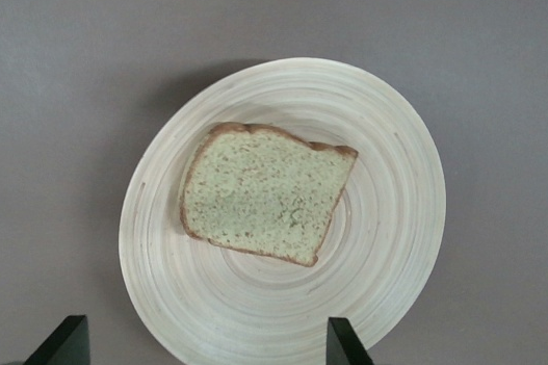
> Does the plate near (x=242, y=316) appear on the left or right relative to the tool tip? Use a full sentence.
Relative to my fingers, the plate near (x=242, y=316) is on my right.
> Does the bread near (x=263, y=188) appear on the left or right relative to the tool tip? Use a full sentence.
Relative to my fingers, the bread near (x=263, y=188) is on my right.
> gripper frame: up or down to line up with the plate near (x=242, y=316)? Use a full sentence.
For pointing at the plate near (x=242, y=316), the required vertical shift in gripper coordinates is down.
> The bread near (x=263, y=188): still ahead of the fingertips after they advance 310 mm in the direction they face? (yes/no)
no
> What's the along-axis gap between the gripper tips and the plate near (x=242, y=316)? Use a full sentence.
The approach depth from the fingertips to the plate near (x=242, y=316) is about 220 mm.
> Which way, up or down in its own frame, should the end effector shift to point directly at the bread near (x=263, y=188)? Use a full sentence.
In the gripper frame, pointing straight at the bread near (x=263, y=188) requires the gripper to move up.
